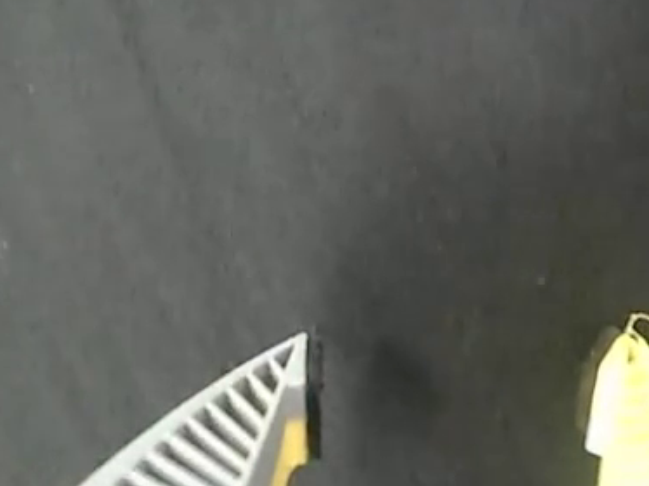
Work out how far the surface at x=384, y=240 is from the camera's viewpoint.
The picture puts the surface at x=384, y=240 at a depth of 12.3 cm.
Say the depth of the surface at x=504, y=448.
The surface at x=504, y=448 lies at roughly 12.3 cm from the camera.
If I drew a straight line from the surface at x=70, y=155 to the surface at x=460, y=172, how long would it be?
Measured point to point, the surface at x=70, y=155 and the surface at x=460, y=172 are 6.5 cm apart.
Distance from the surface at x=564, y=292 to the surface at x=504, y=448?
distance from the surface at x=504, y=448 to the surface at x=564, y=292 is roughly 2.7 cm
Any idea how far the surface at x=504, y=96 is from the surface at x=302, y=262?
Between the surface at x=504, y=96 and the surface at x=302, y=262, the distance is 4.0 cm.
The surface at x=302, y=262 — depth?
The distance between the lens and the surface at x=302, y=262 is 12.6 cm.
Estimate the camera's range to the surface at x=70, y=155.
From the lens, the surface at x=70, y=155 is about 13.4 cm away.
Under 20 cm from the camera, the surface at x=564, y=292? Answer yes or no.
yes
